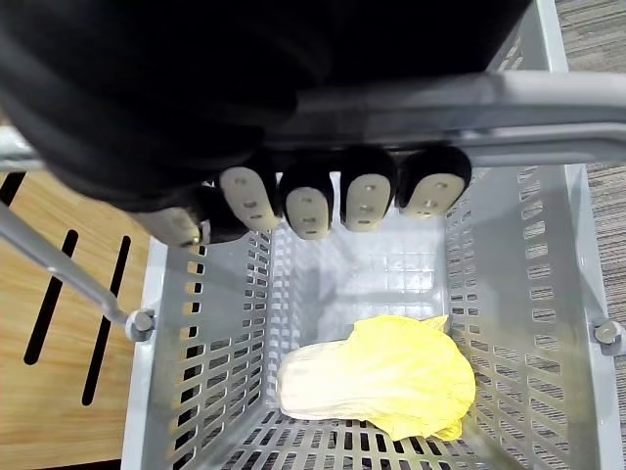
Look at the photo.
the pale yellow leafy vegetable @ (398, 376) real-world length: 0.186 meters
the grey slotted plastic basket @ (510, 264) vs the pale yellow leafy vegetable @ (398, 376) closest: The grey slotted plastic basket
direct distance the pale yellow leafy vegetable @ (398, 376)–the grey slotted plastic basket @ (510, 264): 0.137 meters
